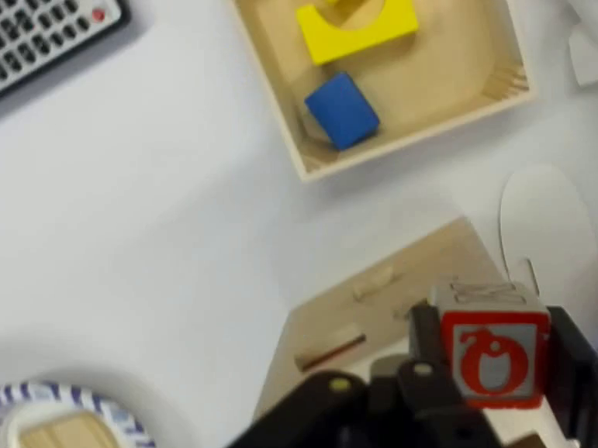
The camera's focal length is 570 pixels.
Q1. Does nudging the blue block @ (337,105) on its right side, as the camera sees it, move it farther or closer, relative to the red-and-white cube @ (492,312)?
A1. farther

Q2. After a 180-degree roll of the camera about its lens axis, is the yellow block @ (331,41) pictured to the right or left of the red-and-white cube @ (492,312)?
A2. right

